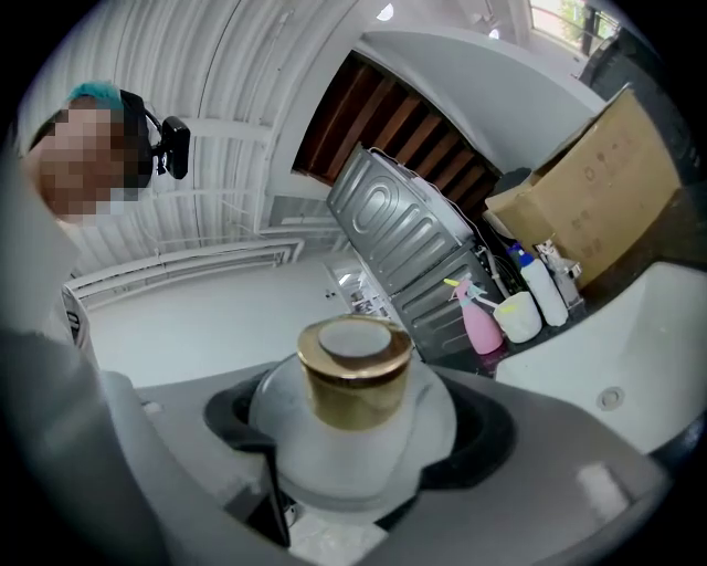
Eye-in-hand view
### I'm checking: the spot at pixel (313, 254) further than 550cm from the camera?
No

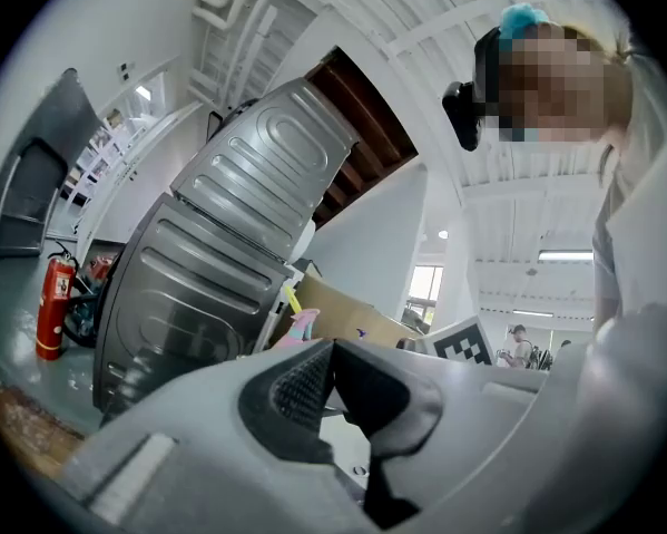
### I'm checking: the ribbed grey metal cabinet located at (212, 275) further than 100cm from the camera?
No

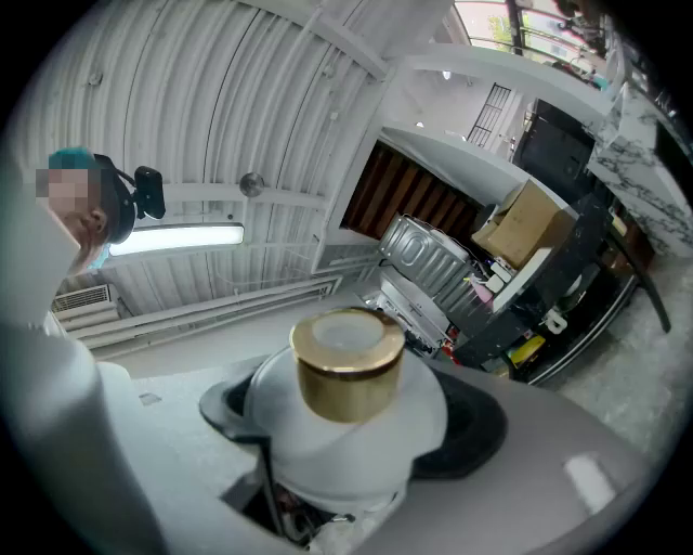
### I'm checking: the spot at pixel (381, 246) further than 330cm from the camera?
No

